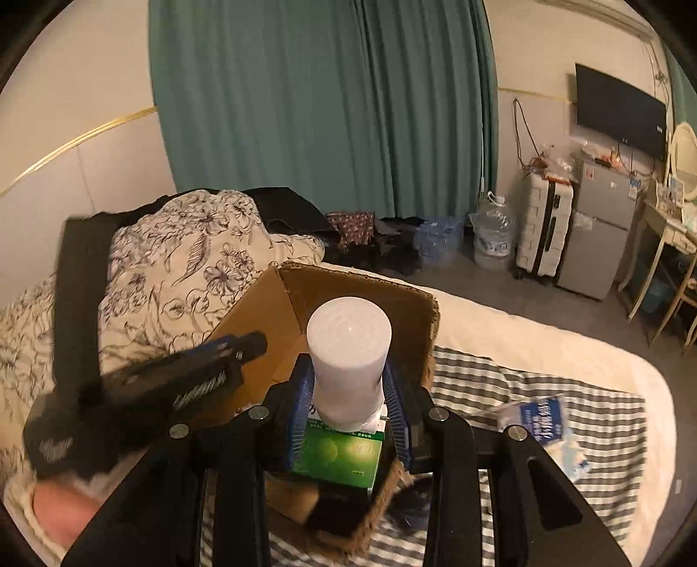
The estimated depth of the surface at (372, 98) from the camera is 160.9 centimetres.
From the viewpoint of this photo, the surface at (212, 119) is 84.1 centimetres away.
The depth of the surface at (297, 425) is 7.8 centimetres.
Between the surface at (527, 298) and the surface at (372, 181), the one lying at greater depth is the surface at (372, 181).
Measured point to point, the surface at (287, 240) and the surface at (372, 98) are 171.0 centimetres apart.
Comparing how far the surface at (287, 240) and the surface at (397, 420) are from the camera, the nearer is the surface at (397, 420).
